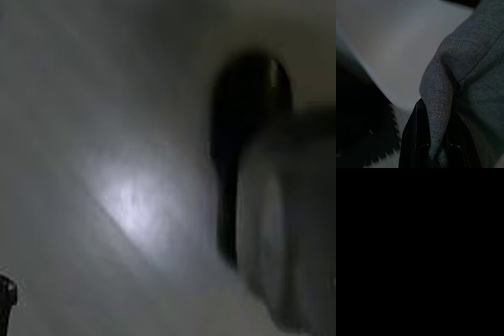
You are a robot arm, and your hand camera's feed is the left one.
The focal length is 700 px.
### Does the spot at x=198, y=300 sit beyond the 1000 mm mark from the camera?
no

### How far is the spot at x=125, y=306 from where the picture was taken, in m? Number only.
0.641

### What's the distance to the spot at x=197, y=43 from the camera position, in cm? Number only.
61.5

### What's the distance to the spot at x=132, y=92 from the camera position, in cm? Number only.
61.3

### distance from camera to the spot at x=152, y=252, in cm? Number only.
63.8

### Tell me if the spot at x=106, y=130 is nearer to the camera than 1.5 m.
yes

